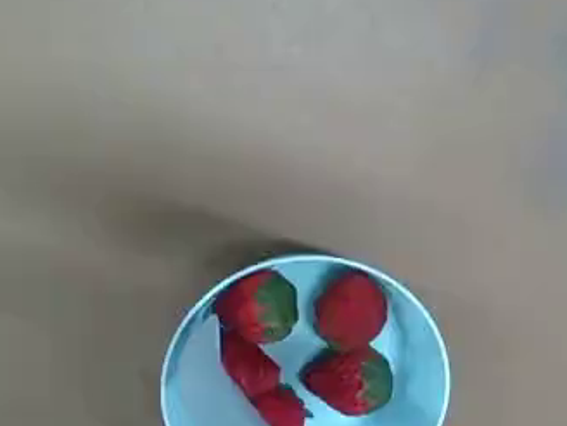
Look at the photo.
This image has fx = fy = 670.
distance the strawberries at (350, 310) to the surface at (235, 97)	0.10 m
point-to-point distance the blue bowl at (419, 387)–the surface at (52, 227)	0.17 m
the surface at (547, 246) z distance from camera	0.31 m
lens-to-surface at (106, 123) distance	0.29 m
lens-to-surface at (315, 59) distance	0.29 m
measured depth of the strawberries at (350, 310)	0.28 m
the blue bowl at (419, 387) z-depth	0.29 m
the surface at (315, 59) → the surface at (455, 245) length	0.11 m
